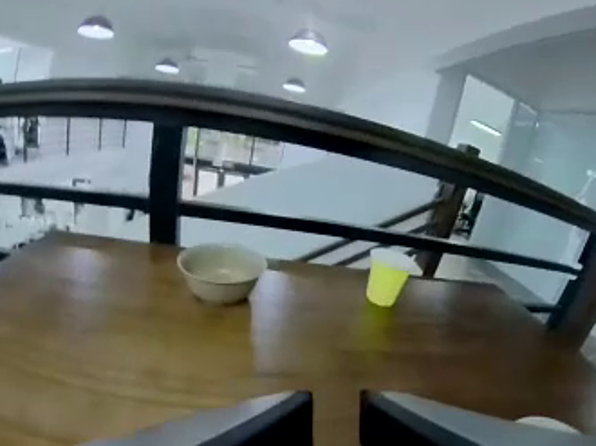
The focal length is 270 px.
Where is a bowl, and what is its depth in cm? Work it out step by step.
Position in the image: (224, 273)
Edge pixels: (183, 274), (259, 274)
Size in the image = 259 − 183 = 76 px
Real size ≈ 11.1 cm
Distance from the camera = focal length × real size ÷ size in the image = 270 × 11.1 ÷ 76 = 39.4 cm
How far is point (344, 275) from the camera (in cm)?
53.1
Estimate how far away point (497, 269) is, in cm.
347.6
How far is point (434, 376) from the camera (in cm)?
31.6
